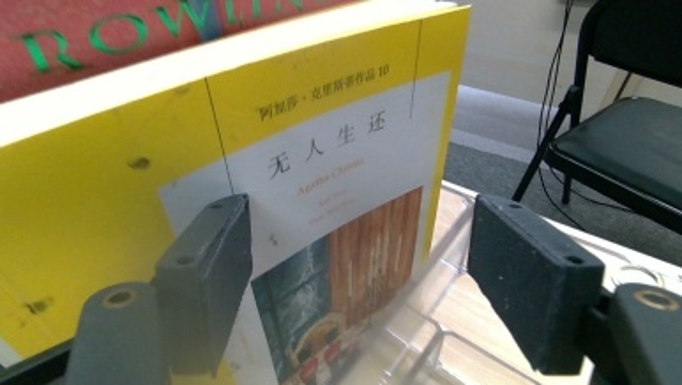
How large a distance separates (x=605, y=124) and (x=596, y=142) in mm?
84

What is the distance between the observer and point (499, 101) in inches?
55.41

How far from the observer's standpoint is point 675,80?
0.661 m

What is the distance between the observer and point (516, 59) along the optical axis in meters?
1.276

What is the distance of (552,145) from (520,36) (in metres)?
0.548

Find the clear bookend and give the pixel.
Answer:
[414,331]

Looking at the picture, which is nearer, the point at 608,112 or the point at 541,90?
the point at 608,112

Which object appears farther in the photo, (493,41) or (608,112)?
(493,41)

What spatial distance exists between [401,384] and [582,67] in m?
0.806

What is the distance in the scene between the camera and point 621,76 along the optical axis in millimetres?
1144

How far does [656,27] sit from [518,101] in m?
0.733

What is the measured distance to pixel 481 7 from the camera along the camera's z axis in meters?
1.255

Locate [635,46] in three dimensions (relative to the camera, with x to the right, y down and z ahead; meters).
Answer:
(0.508, -0.252, 0.680)

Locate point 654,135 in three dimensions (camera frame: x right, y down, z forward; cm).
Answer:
(68.6, -12.6, 86.0)

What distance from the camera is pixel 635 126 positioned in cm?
88.9

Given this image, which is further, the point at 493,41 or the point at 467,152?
the point at 467,152

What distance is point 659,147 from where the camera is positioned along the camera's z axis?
0.828m

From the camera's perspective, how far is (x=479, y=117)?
1495 mm
